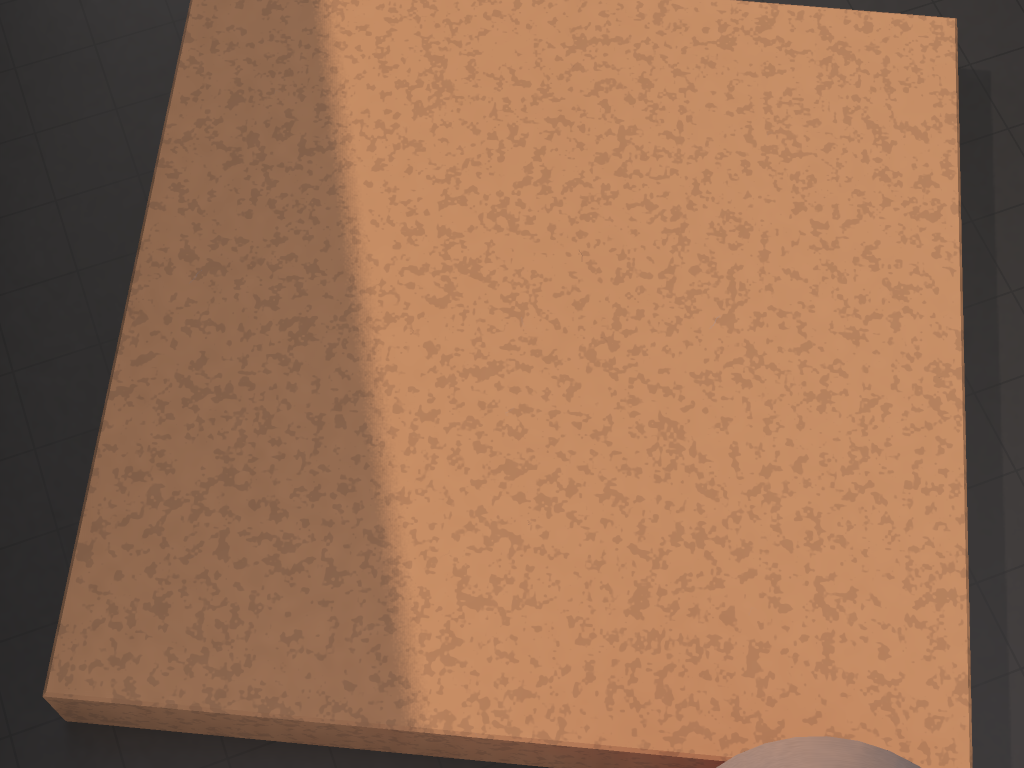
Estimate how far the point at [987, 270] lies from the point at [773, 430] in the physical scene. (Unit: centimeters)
Estimated: 8.5 centimeters.
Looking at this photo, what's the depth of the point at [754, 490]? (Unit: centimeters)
The depth is 37.9 centimeters.
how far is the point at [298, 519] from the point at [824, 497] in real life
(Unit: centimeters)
Around 11.7 centimeters, point to point.
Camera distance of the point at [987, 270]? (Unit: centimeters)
About 43.0 centimeters.
